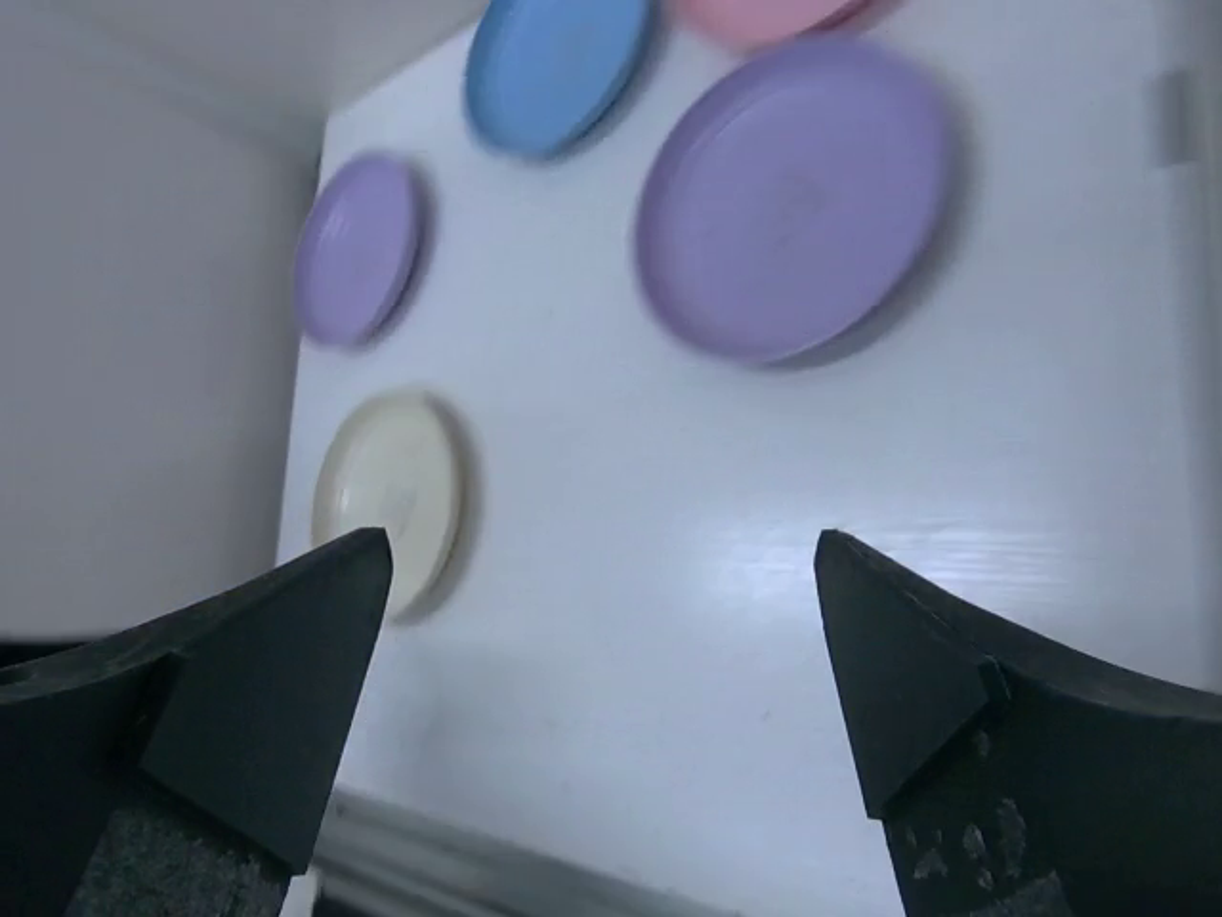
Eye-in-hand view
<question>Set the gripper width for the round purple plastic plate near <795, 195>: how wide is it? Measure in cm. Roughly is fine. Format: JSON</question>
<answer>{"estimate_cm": 20}</answer>
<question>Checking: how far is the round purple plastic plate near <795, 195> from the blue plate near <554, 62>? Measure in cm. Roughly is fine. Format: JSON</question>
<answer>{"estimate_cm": 27}</answer>
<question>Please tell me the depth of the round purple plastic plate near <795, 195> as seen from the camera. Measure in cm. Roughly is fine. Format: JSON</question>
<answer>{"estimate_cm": 45}</answer>
